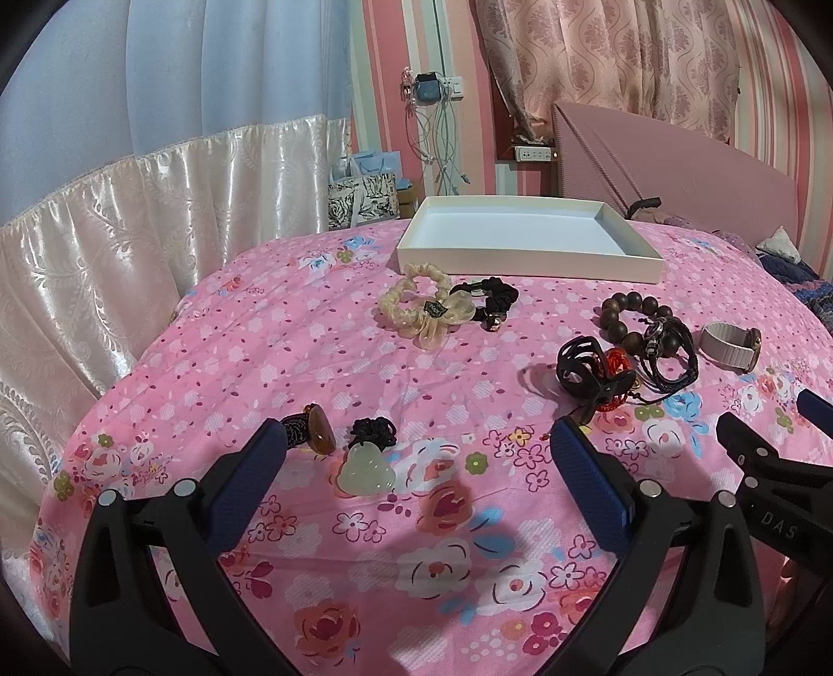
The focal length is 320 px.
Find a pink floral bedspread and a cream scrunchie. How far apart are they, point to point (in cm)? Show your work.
Pink floral bedspread: pixel (478, 562), depth ≈ 12.5 cm
Cream scrunchie: pixel (426, 317), depth ≈ 27.1 cm
Difference in the image plane ≈ 12.6 cm
Depth difference = 27.1 - 12.5 = 14.6 cm
Straight-line distance = √(difference in the image plane² + depth difference²) = √(12.6² + 14.6²) = 19.3 cm
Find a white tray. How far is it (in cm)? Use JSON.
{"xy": [481, 235], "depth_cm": 44.5}
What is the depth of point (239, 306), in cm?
34.3
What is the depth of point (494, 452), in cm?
17.9
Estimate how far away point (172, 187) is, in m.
0.331
